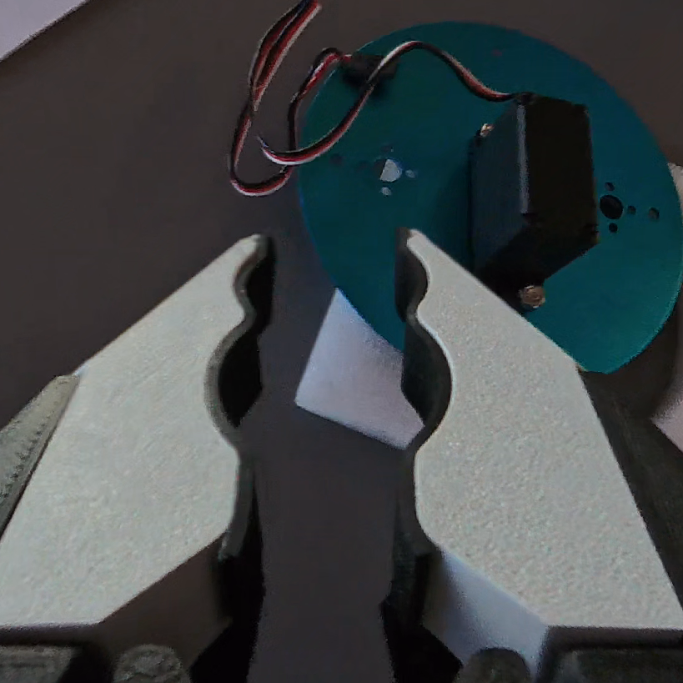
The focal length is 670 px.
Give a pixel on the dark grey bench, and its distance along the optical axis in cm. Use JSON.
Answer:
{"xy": [58, 280], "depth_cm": 17.5}

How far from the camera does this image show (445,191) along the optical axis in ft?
0.627

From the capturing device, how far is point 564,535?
0.240 feet

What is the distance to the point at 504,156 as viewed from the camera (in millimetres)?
172

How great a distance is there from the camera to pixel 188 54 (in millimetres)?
203

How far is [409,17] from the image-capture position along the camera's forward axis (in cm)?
22.5

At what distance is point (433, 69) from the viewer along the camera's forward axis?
0.202 m

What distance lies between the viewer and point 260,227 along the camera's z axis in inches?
7.51

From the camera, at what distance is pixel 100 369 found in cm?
9.7
